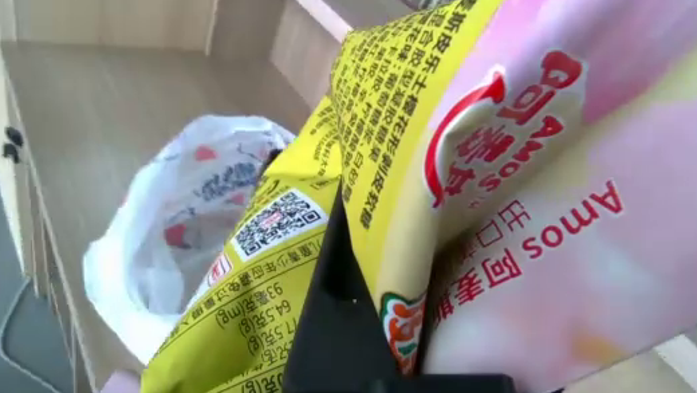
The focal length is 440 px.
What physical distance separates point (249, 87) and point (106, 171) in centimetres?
32.2

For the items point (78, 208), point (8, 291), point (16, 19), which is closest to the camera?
point (78, 208)

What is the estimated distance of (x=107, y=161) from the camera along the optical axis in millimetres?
575

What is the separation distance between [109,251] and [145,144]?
0.234m

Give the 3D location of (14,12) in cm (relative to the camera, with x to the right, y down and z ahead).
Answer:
(-51.4, -28.3, 66.3)

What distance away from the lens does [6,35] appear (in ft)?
2.231

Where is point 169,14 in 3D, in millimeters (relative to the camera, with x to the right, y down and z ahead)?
(-321, -327, 776)

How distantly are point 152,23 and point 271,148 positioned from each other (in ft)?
1.323

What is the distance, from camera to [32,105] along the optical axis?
0.601 m

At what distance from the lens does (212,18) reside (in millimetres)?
820

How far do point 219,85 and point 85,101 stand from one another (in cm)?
21.8

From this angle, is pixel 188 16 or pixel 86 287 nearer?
pixel 86 287

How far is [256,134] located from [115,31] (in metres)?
0.402

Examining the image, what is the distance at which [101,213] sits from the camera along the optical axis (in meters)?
0.517

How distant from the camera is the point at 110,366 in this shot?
0.408m

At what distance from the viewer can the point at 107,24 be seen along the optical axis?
738 mm

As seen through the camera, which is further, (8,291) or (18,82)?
(8,291)

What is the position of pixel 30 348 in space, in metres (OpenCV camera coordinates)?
(-0.725, 0.345, 0.992)

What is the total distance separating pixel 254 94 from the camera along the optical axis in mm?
797

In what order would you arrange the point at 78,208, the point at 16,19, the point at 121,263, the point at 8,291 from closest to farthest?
the point at 121,263 → the point at 78,208 → the point at 16,19 → the point at 8,291

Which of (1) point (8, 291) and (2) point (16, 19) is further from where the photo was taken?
(1) point (8, 291)

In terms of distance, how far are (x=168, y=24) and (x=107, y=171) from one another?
359 mm

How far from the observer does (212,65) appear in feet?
2.689
